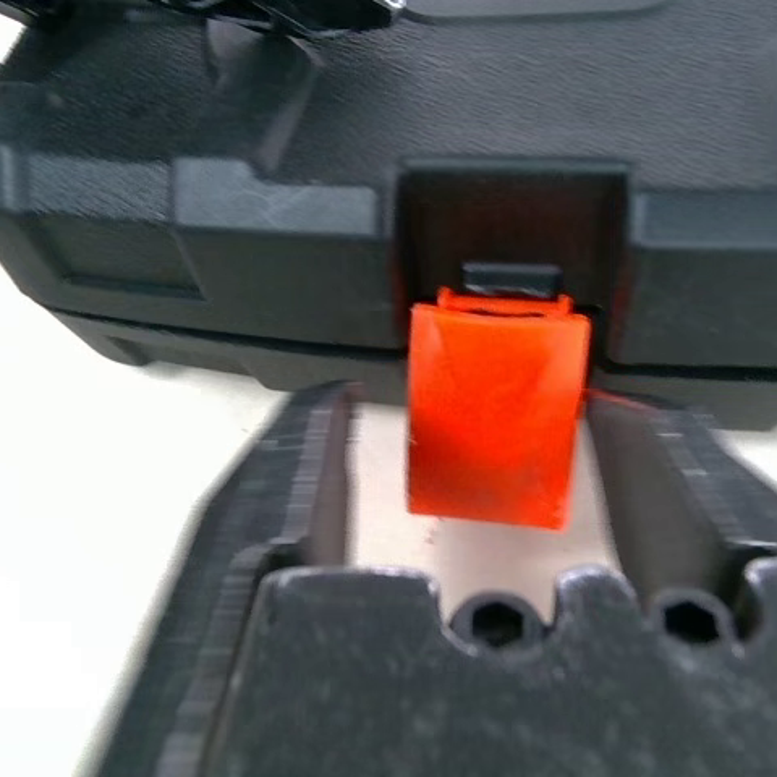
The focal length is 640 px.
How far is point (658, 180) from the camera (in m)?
0.09
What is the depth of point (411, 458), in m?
0.11
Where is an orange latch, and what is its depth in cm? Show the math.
Location: (496, 365)
Endpoints: (485, 520), (502, 298)
Span in the image = √((502 − 485)² + (520 − 298)²) = 223 px
True span ≈ 3.8 cm
Distance = focal length × true span / span in the image = 640 × 3.8 / 223 = 10.9 cm
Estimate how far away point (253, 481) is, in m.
0.07
